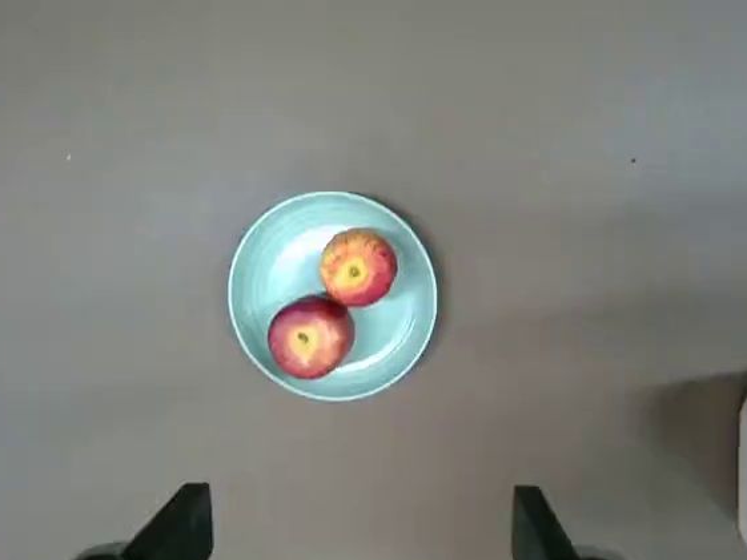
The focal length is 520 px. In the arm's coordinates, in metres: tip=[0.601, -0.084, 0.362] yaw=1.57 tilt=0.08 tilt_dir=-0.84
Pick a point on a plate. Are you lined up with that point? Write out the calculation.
Plate: pixel (398, 333)
Where the gripper would land: (411, 314)
Gap right in the image ≈ -0.013 m
Gap up in the image ≈ -0.019 m
Image right, in the arm's axes = (cos(yaw), sin(yaw)) = (cos(1.57), sin(1.57)) = (0.001, 1.000)
Image up, in the arm's axes = (-sin(yaw), cos(yaw)) = (-1.000, 0.001)
Move = gap right * image right + gap up * image up = -0.013 * (0.001, 1.000) + (-0.019) * (-1.000, 0.001) = (0.019, -0.013) m
New position = tip + move = (0.601, -0.084) + (0.019, -0.013) = (0.620, -0.097) m
Length of the move = sqrt(0.019^2 + (-0.013)^2) = 0.023 m
Lined up (within 0.02 m)? 0.023 >= 0.02, so no
